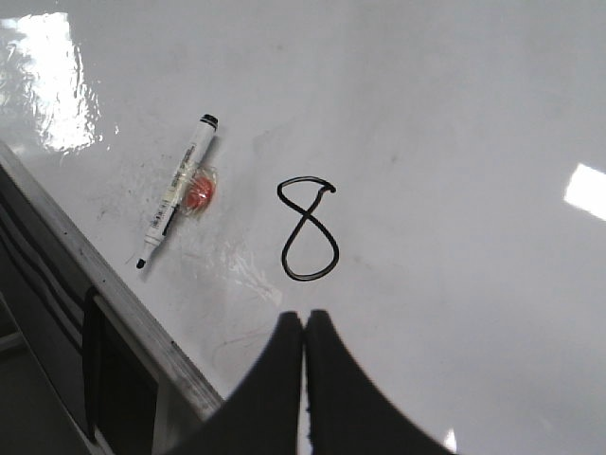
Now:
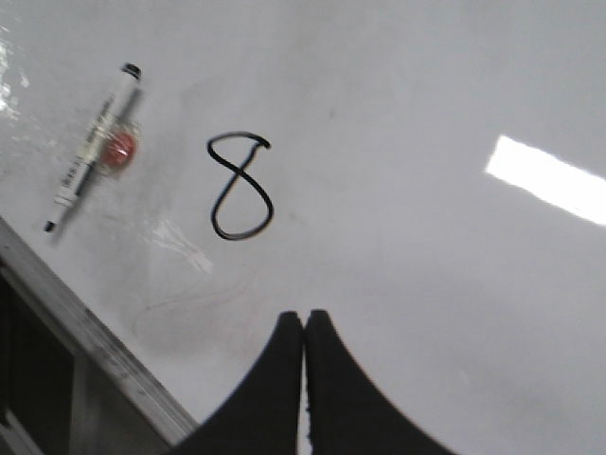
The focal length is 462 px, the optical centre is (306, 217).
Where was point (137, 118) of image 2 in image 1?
[215, 163]
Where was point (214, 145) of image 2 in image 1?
[283, 189]
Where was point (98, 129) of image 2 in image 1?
[181, 175]
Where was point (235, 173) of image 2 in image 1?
[302, 216]
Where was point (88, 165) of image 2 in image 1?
[173, 207]
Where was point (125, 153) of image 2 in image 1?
[205, 196]
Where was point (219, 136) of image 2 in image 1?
[288, 180]
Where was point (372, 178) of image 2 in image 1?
[436, 223]
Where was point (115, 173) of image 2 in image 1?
[196, 215]
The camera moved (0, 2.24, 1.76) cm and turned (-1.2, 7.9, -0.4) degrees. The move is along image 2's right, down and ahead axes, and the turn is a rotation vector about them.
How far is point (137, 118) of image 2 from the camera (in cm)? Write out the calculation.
Same point in image 1: (215, 163)
Lens distortion: small
Corrected for the turn = (215, 163) rotated by (1.2, -7.9, 0.4) degrees = (147, 150)
Disparity in y = 150 - 118 = 32 px
Pixels from centre = 150 - 217 = -67 px
Depth = (focal length * move down - pixels from centre * move ahead) / disparity = (462 * 2.24 - (-67) * 1.76) / 32 = (1034.88 - (-117.92)) / 32 = 1152.8 / 32 = 36.0 cm
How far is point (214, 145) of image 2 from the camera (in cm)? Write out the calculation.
Same point in image 1: (283, 189)
Lens distortion: small
Corrected for the turn = (283, 189) rotated by (1.2, -7.9, 0.4) degrees = (218, 178)
Disparity in y = 178 - 145 = 33 px
Pixels from centre = 178 - 217 = -39 px
Depth = (focal length * move down - pixels from centre * move ahead) / disparity = (462 * 2.24 - (-39) * 1.76) / 33 = (1034.88 - (-68.64)) / 33 = 1103.52 / 33 = 33.4 cm
